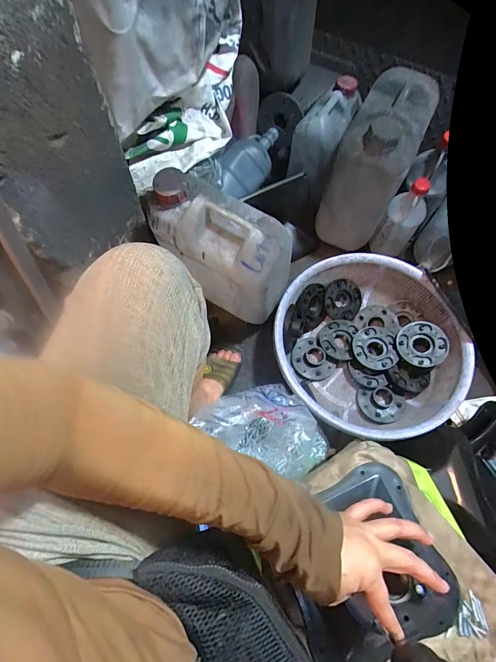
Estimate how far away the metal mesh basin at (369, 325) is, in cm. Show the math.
Endpoints: (273, 344), (473, 344)
True span ~ 42.0 cm
Span in the image = 473 - 273 = 200 px
Focal length ~ 350 px
Depth = focal length * true span / span in the image = 350 * 42.0 / 200 = 73.5 cm
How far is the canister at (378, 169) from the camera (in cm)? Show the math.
Endpoints: (414, 69), (333, 246)
True span ~ 42.8 cm
Span in the image = sqrt((414 - 333)**2 + (246 - 69)**2) = 195 px
Depth = focal length * true span / span in the image = 350 * 42.8 / 195 = 76.8 cm
